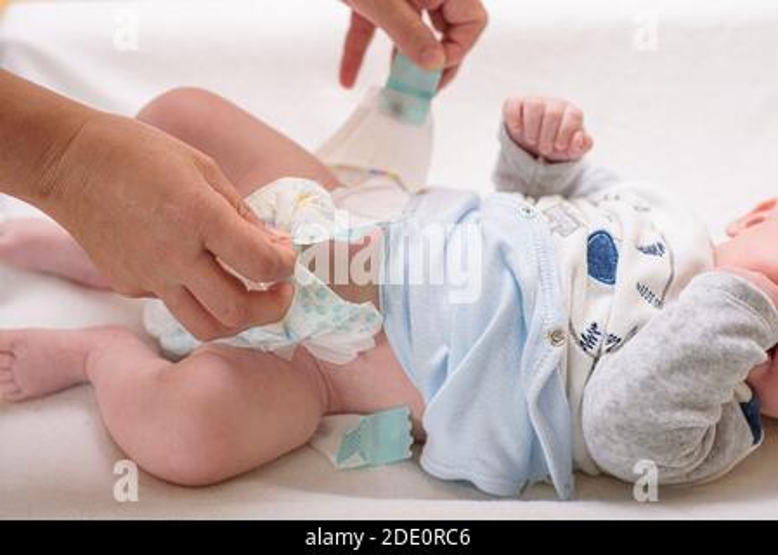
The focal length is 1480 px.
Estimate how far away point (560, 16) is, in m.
1.06
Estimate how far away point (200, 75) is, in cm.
105.3
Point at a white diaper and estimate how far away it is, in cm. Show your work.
Location: (311, 293)
Endpoints: (182, 356), (359, 217)
Span in the image = sqrt((359 - 182)^2 + (356 - 217)^2) = 225 px
Real span: about 12.4 cm
Depth = focal length * real span / span in the image = 1480 * 12.4 / 225 = 81.6 cm
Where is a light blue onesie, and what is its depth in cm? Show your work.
Location: (482, 339)
Endpoints: (447, 189), (513, 495)
Span in the image = sqrt((513 - 447)^2 + (495 - 189)^2) = 313 px
Real span: about 16.7 cm
Depth = focal length * real span / span in the image = 1480 * 16.7 / 313 = 79.0 cm
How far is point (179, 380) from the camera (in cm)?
79.7
